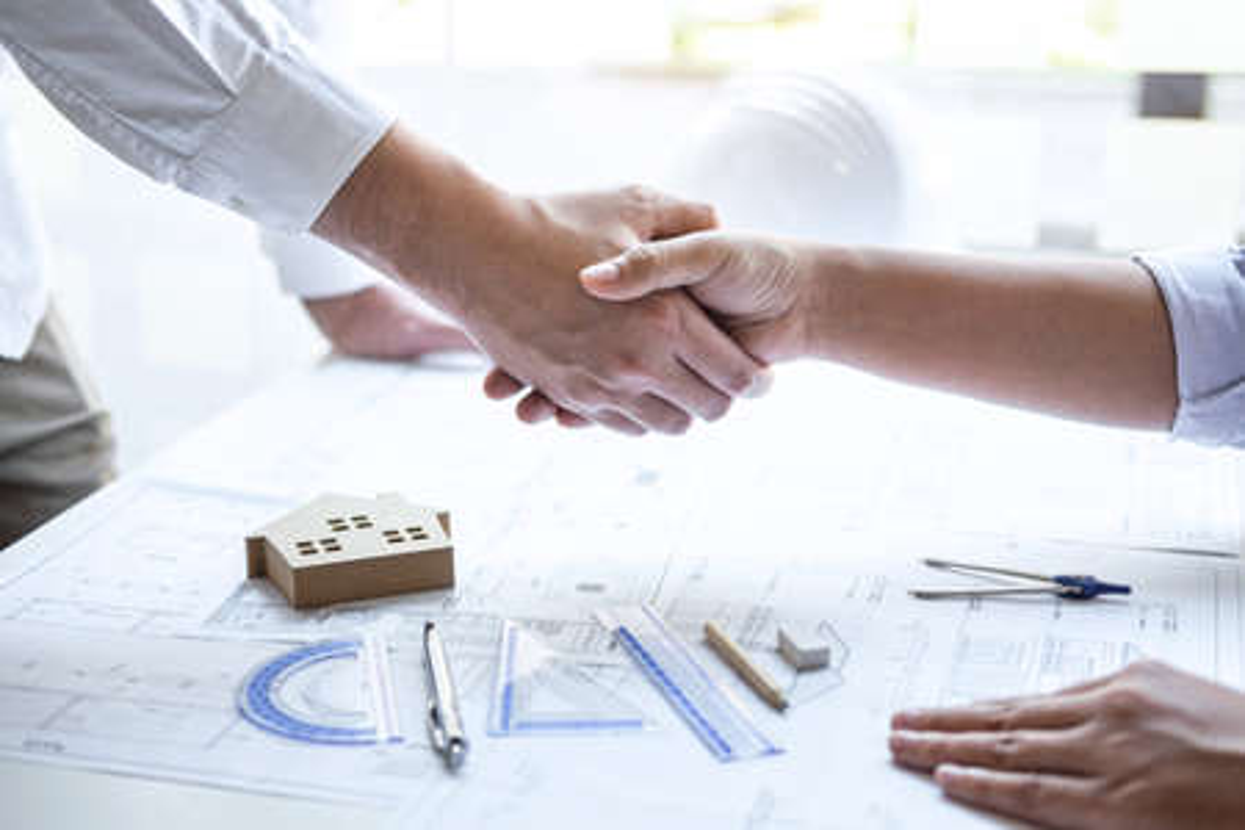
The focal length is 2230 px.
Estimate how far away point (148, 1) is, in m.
1.305
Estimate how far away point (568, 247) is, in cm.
145.7
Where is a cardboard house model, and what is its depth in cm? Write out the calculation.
Location: (352, 549)
Edges: (247, 557), (452, 543)
Span in the image = √((452 - 247)² + (557 - 543)²) = 205 px
Physical span ≈ 11.8 cm
Distance from the camera = focal length · physical span / span in the image = 2230 · 11.8 / 205 = 128.4 cm
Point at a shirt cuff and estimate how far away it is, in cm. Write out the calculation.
Location: (286, 142)
Edges: (208, 197), (361, 89)
Span in the image = √((361 - 208)² + (197 - 89)²) = 187 px
Physical span ≈ 11.4 cm
Distance from the camera = focal length · physical span / span in the image = 2230 · 11.4 / 187 = 135.9 cm
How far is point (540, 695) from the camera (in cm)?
115.9
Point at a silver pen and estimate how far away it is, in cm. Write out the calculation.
Location: (444, 701)
Edges: (427, 623), (455, 767)
Span in the image = √((455 - 427)² + (767 - 623)²) = 147 px
Physical span ≈ 7.4 cm
Distance from the camera = focal length · physical span / span in the image = 2230 · 7.4 / 147 = 112.3 cm
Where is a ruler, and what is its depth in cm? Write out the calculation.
Location: (687, 684)
Edges: (615, 610), (756, 756)
Span in the image = √((756 - 615)² + (756 - 610)²) = 203 px
Physical span ≈ 10.7 cm
Distance from the camera = focal length · physical span / span in the image = 2230 · 10.7 / 203 = 117.5 cm
